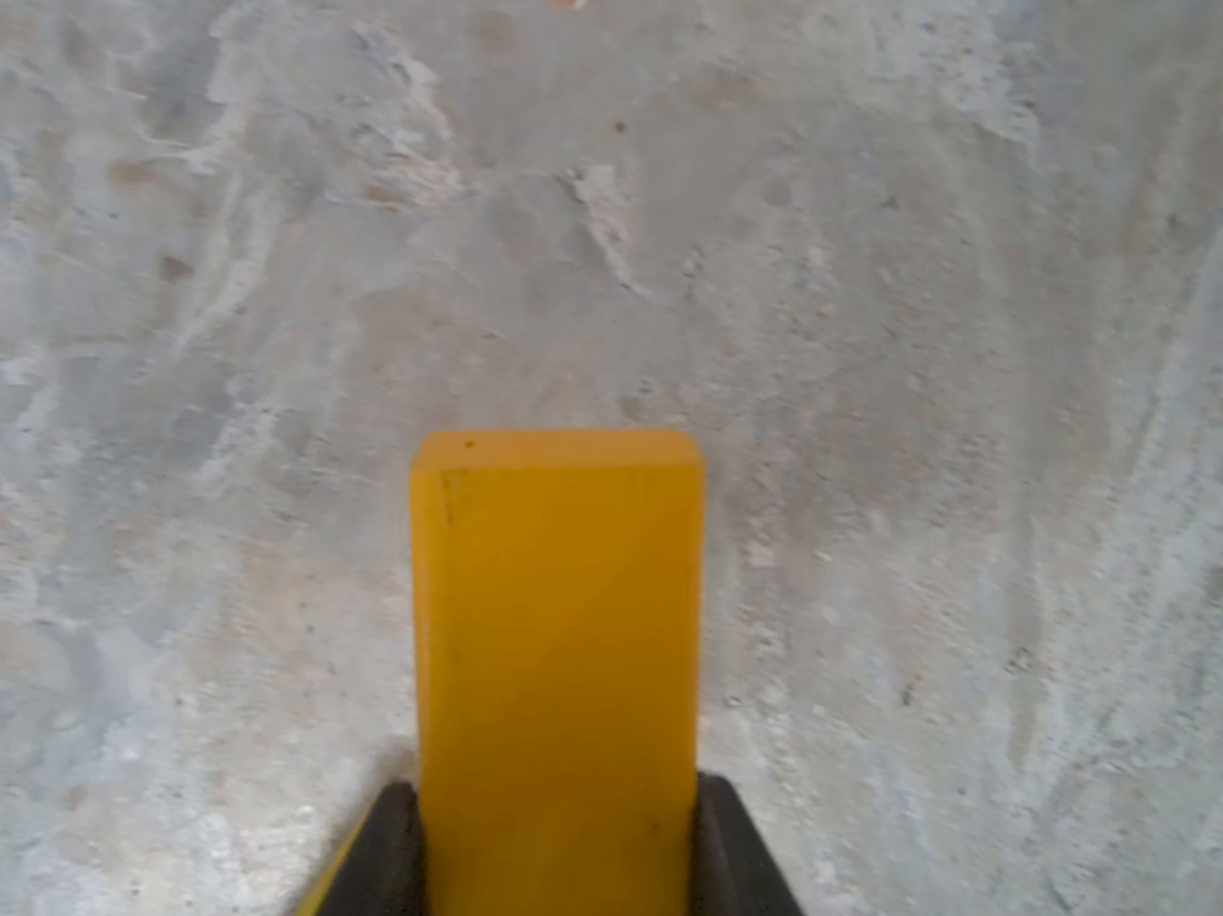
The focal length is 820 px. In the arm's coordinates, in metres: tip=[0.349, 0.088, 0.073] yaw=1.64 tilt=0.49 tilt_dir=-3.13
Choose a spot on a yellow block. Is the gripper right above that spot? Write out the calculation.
Yellow block: pixel (557, 520)
Where the gripper would land: (547, 818)
Offset right in the image ≈ -0.001 m
Offset up in the image ≈ 0.035 m
Image right, in the arm's axes = (cos(yaw), sin(yaw)) = (cos(1.64), sin(1.64)) = (-0.069, 0.998)
Image up, in the arm's axes = (-sin(yaw), cos(yaw)) = (-0.998, -0.069)
Move = offset right × image right + offset up × image up = -0.001 × (-0.069, 0.998) + 0.035 × (-0.998, -0.069) = (-0.035, -0.003) m
Goal = tip + move = (0.349, 0.088) + (-0.035, -0.003) = (0.314, 0.085) m
Distance to move = √((-0.035)² + (-0.003)²) = 0.035 m
Lined up (within 0.02 m)? 0.035 ≥ 0.02, so no
